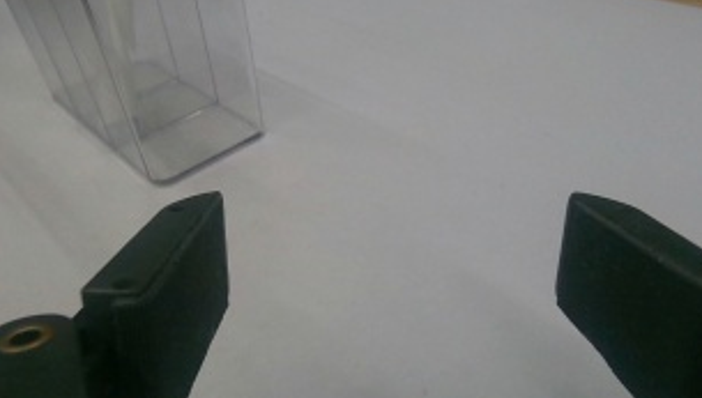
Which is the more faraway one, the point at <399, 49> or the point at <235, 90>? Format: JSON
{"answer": "point at <399, 49>"}
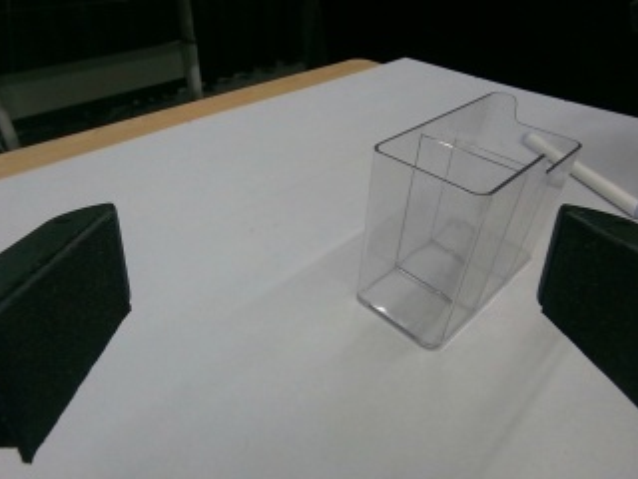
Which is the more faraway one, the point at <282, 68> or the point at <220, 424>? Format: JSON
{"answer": "point at <282, 68>"}
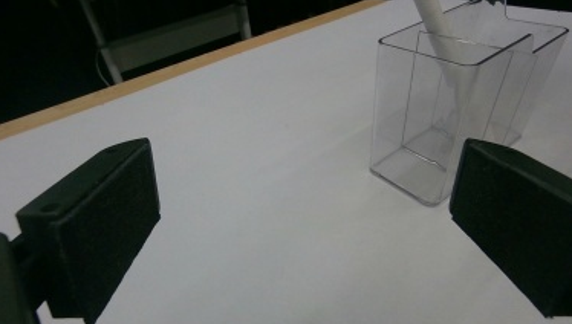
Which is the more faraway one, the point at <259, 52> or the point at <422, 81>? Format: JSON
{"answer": "point at <259, 52>"}
